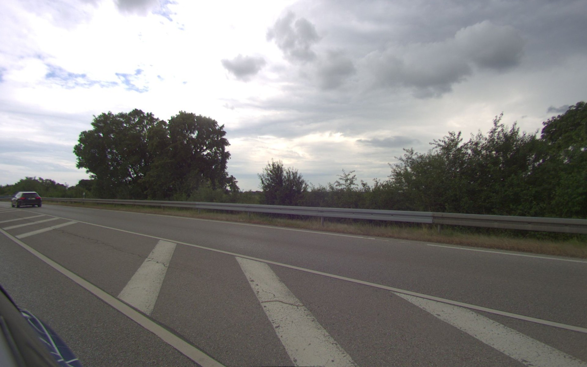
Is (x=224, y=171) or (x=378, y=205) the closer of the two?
(x=378, y=205)

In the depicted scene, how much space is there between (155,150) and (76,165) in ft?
35.5

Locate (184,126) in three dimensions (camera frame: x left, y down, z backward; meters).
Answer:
(9.36, -4.90, -27.35)

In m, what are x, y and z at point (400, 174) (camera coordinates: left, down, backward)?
(-4.03, -0.30, -11.01)

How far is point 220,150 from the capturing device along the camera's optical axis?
2912 centimetres

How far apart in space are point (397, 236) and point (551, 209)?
4.07 metres

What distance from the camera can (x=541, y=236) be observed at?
829 centimetres

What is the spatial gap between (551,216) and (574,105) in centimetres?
2233

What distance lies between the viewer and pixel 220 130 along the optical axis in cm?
2823

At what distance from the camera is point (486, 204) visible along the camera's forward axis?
30.1ft

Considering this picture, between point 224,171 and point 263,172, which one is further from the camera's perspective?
point 224,171

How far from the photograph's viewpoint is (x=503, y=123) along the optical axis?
921 cm

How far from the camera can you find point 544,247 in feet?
21.9

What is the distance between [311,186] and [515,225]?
832cm

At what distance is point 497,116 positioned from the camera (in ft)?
30.3

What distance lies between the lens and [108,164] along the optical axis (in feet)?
101

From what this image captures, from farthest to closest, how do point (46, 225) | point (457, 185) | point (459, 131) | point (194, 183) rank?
point (194, 183) > point (46, 225) > point (459, 131) > point (457, 185)

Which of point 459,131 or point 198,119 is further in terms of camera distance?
point 198,119

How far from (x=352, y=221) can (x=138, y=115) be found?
2807 centimetres

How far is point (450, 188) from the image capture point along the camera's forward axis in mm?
9943

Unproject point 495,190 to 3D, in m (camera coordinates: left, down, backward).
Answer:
(-6.25, 0.25, -9.25)

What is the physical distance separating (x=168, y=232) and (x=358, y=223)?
6931mm

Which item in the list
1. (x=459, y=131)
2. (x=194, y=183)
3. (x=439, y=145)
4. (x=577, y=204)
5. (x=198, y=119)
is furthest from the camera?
(x=198, y=119)
